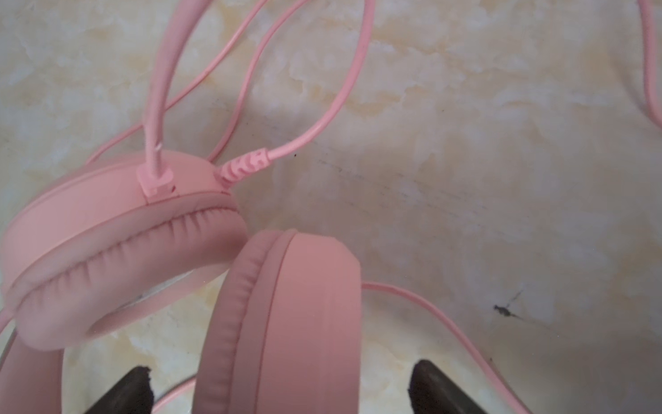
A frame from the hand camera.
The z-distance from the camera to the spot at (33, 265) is 8.6 cm.
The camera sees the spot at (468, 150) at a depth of 19.6 cm.
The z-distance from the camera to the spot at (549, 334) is 17.6 cm.
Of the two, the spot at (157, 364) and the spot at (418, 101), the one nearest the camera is the spot at (157, 364).
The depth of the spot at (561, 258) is 18.4 cm.
